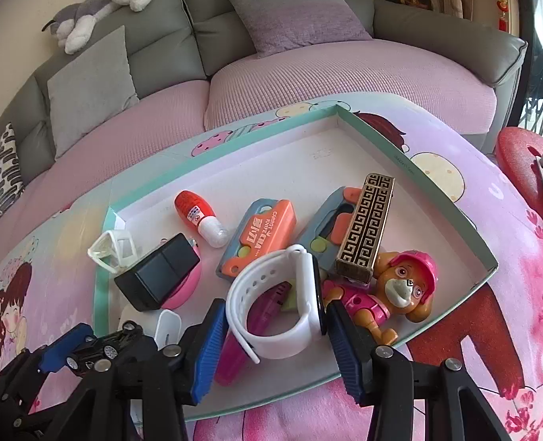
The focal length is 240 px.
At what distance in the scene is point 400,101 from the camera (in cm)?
30.7

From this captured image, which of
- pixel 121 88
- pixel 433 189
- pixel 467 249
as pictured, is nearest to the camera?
pixel 467 249

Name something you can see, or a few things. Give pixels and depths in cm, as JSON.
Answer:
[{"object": "magenta pen-like stick", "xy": [233, 363], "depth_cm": 13.3}, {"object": "patterned brass bar", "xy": [365, 231], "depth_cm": 13.0}, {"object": "white smartwatch", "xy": [281, 306], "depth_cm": 14.7}, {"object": "pink-helmeted toy dog", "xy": [400, 281], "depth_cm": 11.4}]

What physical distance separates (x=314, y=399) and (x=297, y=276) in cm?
8.2

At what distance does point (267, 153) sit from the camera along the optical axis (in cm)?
26.4

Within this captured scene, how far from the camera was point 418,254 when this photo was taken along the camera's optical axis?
117 mm

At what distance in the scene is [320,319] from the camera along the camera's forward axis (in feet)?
0.33

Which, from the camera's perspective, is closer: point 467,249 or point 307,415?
point 307,415

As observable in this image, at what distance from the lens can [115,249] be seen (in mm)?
172

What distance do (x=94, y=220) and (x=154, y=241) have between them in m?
0.15

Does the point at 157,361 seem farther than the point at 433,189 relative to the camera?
No

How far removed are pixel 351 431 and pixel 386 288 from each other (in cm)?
9.0

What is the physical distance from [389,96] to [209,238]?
1.136 ft

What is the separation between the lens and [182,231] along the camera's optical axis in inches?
8.83

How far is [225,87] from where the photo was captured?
52.2 centimetres

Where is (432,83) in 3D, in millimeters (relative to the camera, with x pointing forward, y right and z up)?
(404, 364, 325)

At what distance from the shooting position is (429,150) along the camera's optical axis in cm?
21.2

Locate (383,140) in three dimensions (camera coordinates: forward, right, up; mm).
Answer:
(201, 103, 75)
